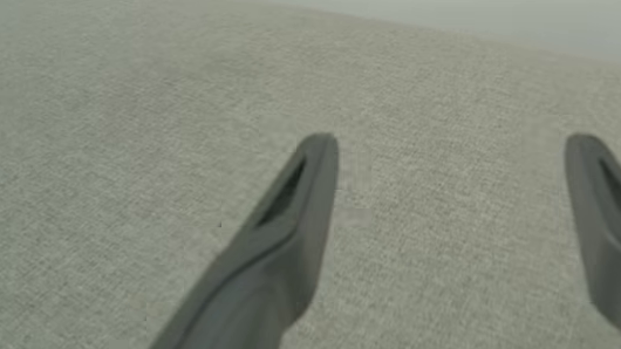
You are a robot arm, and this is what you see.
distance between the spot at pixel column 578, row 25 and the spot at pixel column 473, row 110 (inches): 10.1
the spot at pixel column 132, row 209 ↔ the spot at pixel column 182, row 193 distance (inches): 0.8
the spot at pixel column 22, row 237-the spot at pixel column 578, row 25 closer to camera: spot at pixel column 22, row 237
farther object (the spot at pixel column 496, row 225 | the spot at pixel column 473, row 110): spot at pixel column 473, row 110
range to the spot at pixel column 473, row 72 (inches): 11.8
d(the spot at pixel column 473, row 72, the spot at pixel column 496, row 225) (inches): 4.9
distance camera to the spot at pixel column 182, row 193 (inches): 9.9
